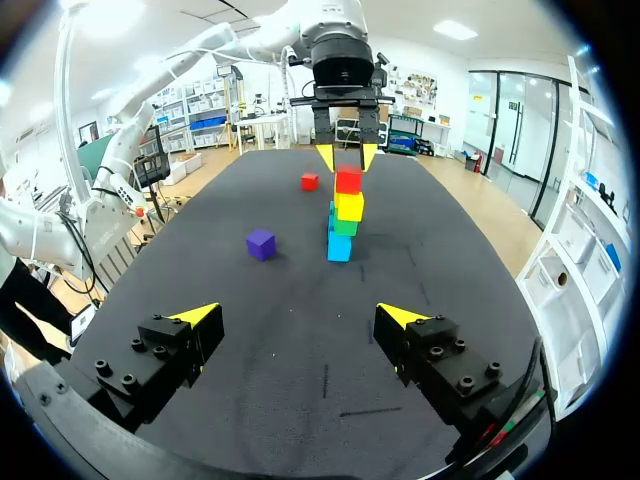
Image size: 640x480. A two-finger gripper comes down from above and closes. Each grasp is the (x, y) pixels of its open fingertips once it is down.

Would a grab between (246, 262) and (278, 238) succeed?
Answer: Yes

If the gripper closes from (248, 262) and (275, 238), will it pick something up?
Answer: Yes

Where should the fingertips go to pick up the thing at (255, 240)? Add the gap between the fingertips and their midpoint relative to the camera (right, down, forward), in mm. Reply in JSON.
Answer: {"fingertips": [[233, 255], [290, 242]], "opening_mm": 86, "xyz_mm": [-64, 23, 304]}

